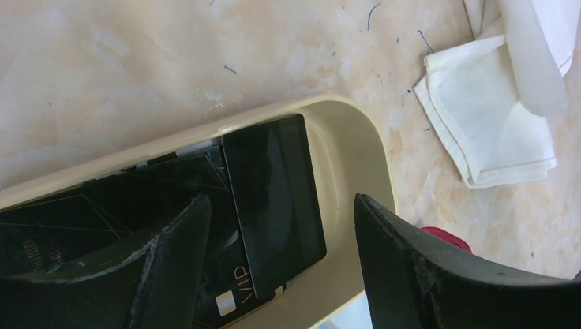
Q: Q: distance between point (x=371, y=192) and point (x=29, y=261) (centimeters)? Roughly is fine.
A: Just about 16 centimetres.
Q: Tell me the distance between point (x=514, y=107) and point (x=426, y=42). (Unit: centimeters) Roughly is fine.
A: Roughly 11 centimetres.
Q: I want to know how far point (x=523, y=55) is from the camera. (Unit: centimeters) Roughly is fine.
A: I'd say 25 centimetres.
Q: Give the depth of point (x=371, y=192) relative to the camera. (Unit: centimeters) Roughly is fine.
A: About 19 centimetres from the camera.
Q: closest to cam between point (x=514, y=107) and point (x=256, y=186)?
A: Point (x=256, y=186) is in front.
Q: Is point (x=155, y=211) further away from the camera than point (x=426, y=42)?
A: no
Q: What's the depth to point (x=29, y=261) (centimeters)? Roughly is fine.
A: The camera is 12 centimetres from point (x=29, y=261).
